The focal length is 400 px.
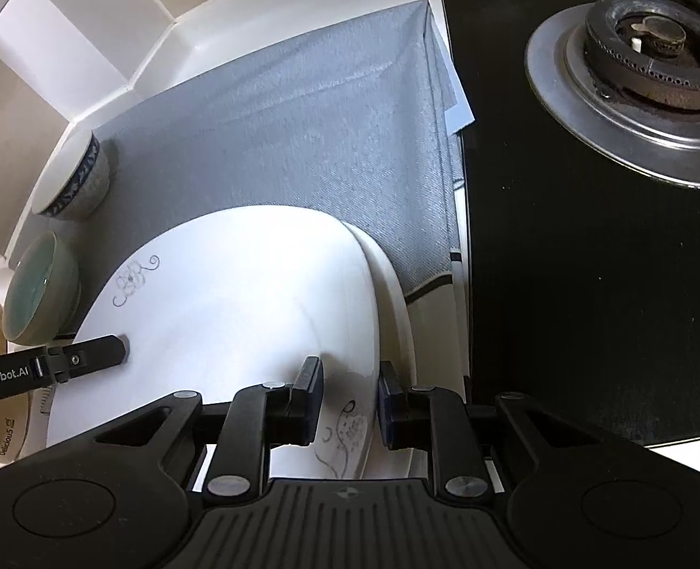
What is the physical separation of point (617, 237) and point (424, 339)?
113mm

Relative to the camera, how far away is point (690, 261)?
0.148 meters

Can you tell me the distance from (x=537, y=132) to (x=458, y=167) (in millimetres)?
57

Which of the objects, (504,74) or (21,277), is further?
(21,277)

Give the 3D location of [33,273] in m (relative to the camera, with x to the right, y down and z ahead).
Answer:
(-0.349, -0.009, 0.343)

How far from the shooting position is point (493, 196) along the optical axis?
0.676ft

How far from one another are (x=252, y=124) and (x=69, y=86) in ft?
1.023

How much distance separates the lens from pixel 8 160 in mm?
357

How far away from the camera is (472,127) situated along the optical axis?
23.0 cm

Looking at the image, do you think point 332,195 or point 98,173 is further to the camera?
point 98,173

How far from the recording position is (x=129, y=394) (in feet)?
0.635

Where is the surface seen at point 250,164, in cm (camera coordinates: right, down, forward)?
(-7.7, -9.3, 29.6)

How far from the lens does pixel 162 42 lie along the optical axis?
0.429 m

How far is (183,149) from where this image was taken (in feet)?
1.146

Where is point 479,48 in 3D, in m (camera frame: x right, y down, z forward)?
(0.100, -0.180, 0.260)

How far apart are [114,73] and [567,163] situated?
0.484m

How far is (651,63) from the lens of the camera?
0.159m

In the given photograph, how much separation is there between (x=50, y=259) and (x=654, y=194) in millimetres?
519

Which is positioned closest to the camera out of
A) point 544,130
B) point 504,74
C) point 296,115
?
point 544,130

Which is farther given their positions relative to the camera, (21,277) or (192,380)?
(21,277)

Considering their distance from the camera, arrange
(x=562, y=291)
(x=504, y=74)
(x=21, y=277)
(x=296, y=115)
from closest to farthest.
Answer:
(x=562, y=291), (x=504, y=74), (x=296, y=115), (x=21, y=277)

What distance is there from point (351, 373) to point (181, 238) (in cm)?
13.0

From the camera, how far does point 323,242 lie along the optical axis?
179 millimetres
